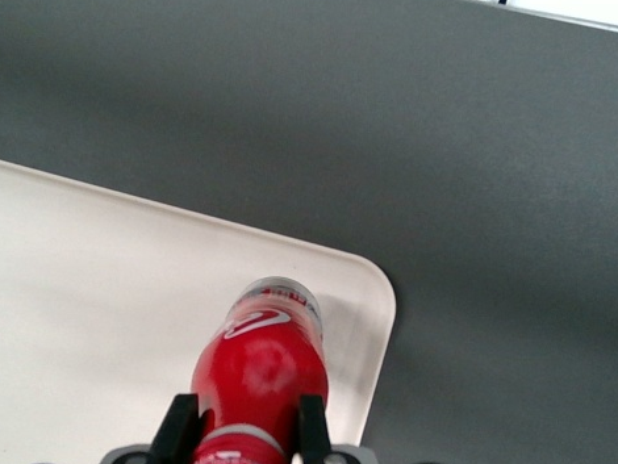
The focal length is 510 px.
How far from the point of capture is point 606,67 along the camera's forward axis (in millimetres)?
350

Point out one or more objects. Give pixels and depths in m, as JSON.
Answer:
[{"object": "bottle", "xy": [258, 380], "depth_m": 0.143}, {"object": "tray", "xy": [44, 314], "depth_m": 0.350}]

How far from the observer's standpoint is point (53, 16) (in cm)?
36.3

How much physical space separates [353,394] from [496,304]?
11.3 cm

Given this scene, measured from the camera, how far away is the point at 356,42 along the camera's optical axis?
35.6 cm

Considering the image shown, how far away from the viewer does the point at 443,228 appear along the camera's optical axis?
347 millimetres

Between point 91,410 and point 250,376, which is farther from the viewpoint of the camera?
point 91,410

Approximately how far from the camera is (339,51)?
1.167ft

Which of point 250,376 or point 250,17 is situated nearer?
point 250,376

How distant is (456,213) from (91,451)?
30.4cm

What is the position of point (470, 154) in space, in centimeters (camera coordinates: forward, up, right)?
(34.9, 5.2, 10.7)

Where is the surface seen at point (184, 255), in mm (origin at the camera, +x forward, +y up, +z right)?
(350, -17, -87)

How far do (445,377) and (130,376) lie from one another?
216mm

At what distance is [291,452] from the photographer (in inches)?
5.00

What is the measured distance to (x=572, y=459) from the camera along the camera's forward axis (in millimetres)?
335

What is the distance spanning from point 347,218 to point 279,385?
0.702 ft

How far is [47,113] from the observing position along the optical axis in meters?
0.36
